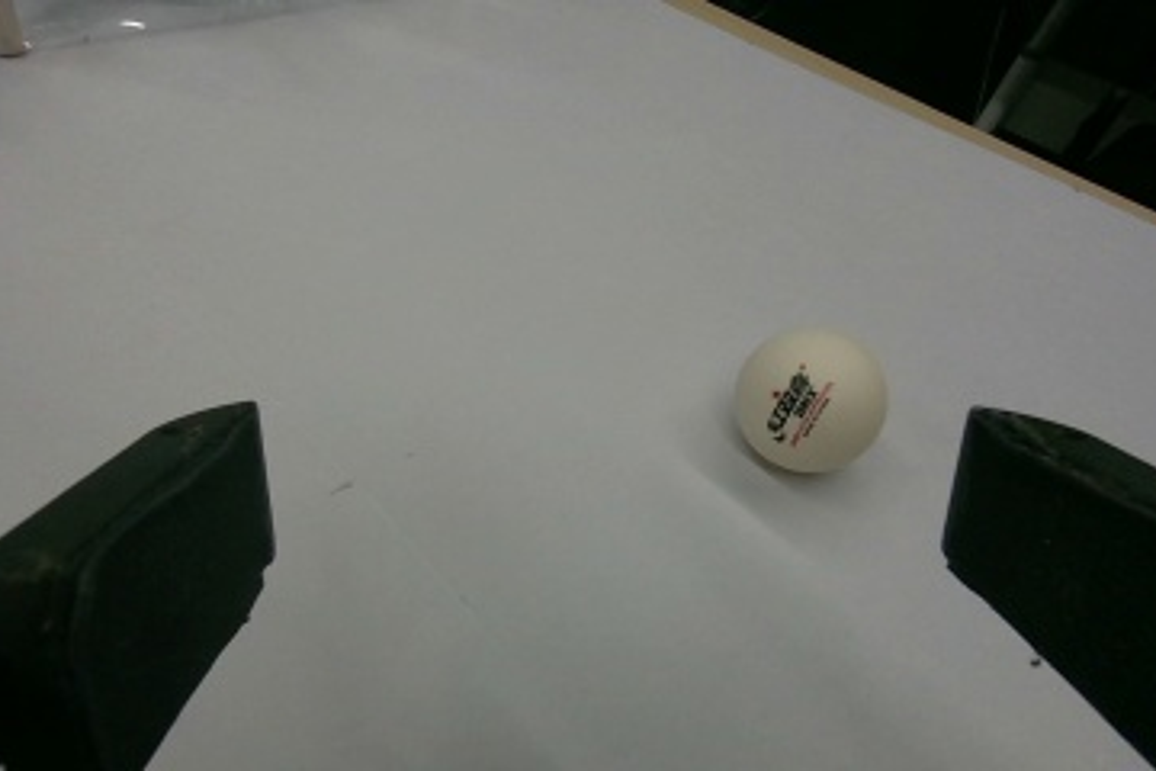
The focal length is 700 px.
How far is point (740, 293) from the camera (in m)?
0.251
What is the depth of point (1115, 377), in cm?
25.2
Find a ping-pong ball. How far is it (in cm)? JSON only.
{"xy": [810, 393], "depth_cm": 17.4}
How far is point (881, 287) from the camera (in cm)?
26.9
